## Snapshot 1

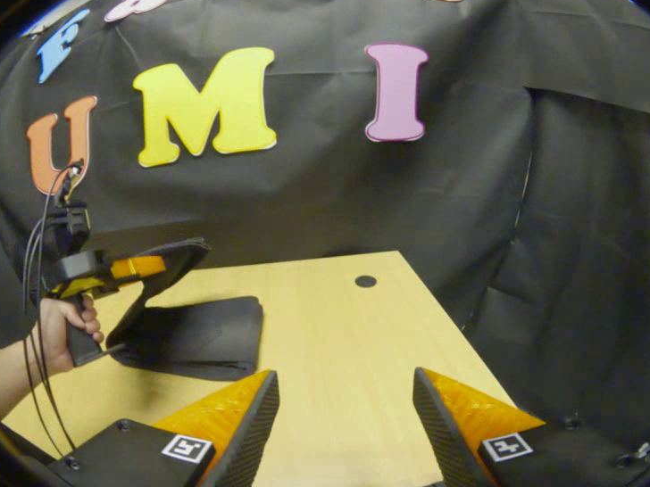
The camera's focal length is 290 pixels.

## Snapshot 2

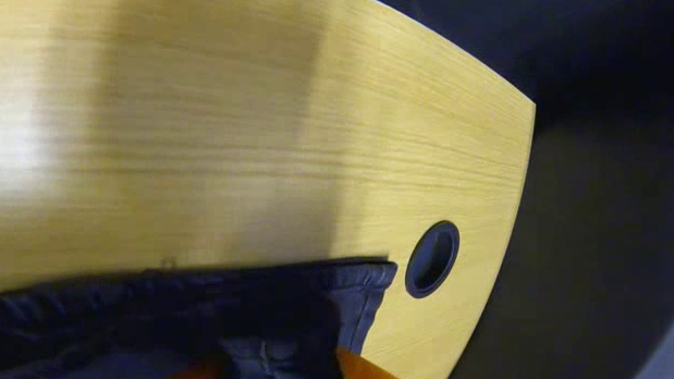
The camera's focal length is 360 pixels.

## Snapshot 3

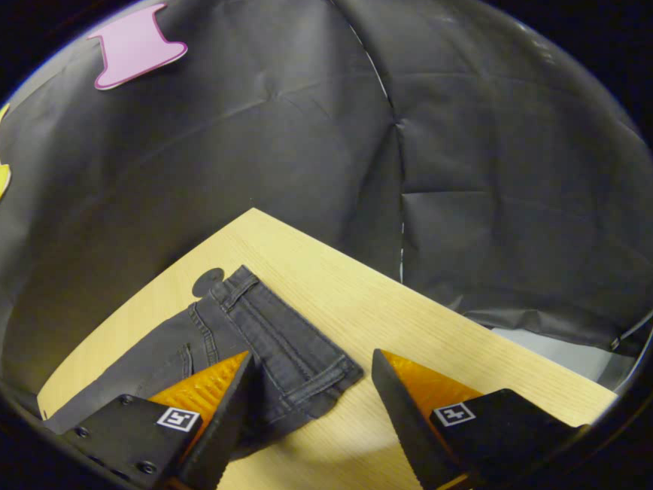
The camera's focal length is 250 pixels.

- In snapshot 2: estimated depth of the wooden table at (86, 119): 0.082 meters.
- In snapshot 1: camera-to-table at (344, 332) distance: 0.471 meters.
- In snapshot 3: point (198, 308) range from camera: 0.219 meters.
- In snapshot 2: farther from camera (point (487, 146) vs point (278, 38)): Point (487, 146).
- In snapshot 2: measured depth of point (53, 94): 0.073 meters.
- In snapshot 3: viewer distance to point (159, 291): 0.294 meters.
